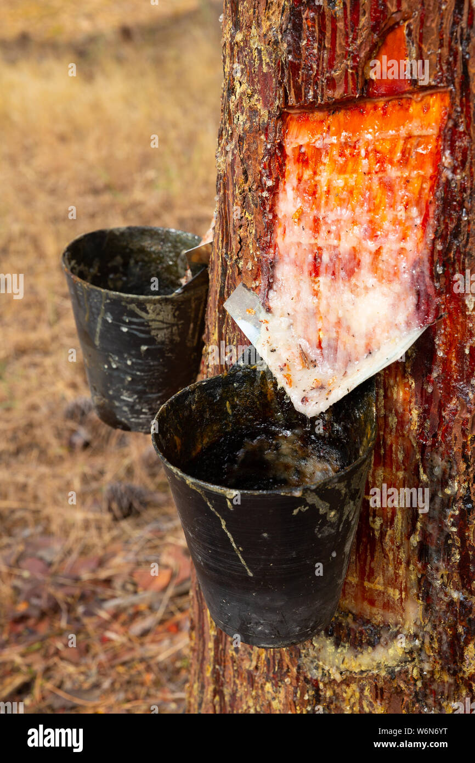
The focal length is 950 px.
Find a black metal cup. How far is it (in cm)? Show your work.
Location: (273, 526)
Edges: (243, 369), (287, 645)
Span in the image = √((287 - 243)² + (645 - 369)²) = 279 px
Actual span ≈ 19.6 cm
Distance = focal length × actual span / span in the image = 950 × 19.6 / 279 = 66.7 cm
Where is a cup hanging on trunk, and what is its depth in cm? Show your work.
Location: (136, 317)
Edges: (134, 226), (139, 430)
Span in the image = √((139 - 134)² + (430 - 226)²) = 204 px
Actual span ≈ 18.9 cm
Distance = focal length × actual span / span in the image = 950 × 18.9 / 204 = 88.0 cm
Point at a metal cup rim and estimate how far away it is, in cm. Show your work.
Location: (258, 493)
Edges: (153, 445), (361, 464)
Span in the image = √((361 - 153)² + (464 - 445)²) = 209 px
Actual span ≈ 13.3 cm
Distance = focal length × actual span / span in the image = 950 × 13.3 / 209 = 60.5 cm
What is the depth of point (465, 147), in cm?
63.0
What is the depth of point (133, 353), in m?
0.851
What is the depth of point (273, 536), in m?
0.622
